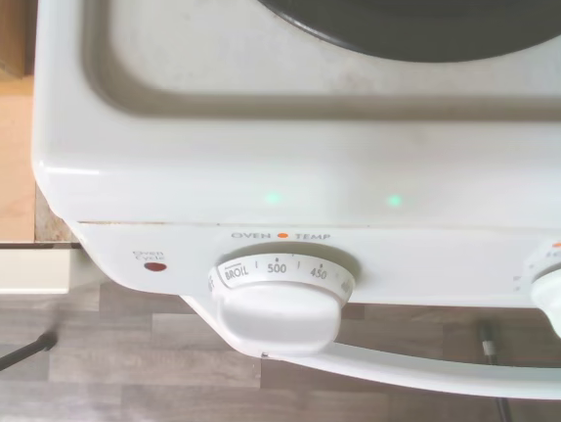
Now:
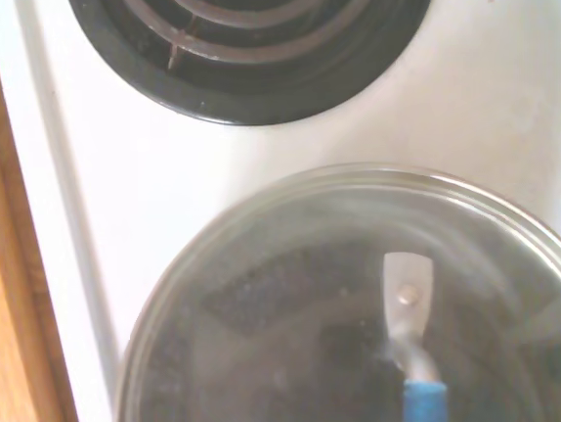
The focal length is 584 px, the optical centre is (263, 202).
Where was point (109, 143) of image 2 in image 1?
out of view
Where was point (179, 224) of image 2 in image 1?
out of view
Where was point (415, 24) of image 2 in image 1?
out of view
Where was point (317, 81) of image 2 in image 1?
out of view
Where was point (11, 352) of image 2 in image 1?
out of view
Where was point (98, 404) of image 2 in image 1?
out of view
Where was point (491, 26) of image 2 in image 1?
out of view
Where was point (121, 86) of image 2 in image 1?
out of view
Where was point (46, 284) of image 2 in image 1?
out of view
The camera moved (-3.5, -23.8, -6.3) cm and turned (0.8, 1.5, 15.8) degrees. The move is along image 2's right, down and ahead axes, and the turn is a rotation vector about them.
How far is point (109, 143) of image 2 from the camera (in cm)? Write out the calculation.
Same point in image 1: out of view, so can't triangulate
Estimated depth ≈ 28.9 cm
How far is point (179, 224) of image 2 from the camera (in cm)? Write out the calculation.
Same point in image 1: out of view, so can't triangulate
Estimated depth ≈ 28.6 cm
